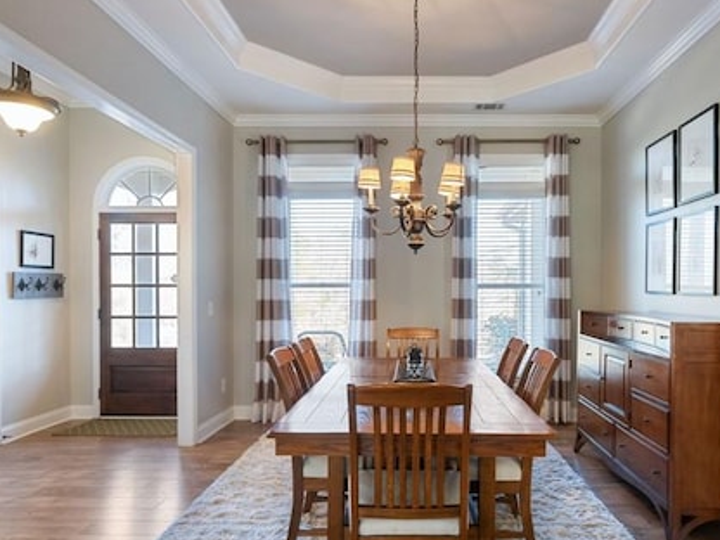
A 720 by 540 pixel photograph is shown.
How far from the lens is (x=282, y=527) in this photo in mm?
2756

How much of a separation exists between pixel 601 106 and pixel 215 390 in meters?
4.35

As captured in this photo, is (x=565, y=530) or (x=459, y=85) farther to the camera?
(x=459, y=85)

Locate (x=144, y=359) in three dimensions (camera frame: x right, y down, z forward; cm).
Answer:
(-211, 90, 533)

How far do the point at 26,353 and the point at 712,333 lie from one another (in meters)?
5.37

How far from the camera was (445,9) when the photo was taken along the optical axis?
3.36 metres

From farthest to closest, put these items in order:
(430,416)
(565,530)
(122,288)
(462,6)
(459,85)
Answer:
1. (122,288)
2. (459,85)
3. (462,6)
4. (565,530)
5. (430,416)

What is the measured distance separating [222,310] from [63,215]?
1.90 m

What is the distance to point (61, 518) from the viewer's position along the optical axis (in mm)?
3038

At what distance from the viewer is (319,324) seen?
5.10 meters

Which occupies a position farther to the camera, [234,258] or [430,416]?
[234,258]

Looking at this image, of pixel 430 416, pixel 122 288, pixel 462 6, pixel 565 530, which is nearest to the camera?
pixel 430 416

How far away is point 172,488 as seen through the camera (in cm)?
340

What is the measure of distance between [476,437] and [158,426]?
13.0ft

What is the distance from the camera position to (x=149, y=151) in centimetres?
539

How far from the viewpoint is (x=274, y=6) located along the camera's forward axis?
3.46 m

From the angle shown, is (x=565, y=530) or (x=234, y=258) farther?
(x=234, y=258)

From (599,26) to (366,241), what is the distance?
2.53 meters

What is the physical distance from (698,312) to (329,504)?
2.49 meters

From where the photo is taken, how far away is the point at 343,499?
2.31m

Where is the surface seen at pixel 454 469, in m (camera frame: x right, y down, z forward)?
(0.43, 0.90, 2.23)

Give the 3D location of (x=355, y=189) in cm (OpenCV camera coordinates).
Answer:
(-2, -75, 493)

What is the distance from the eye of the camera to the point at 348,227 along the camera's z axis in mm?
5072
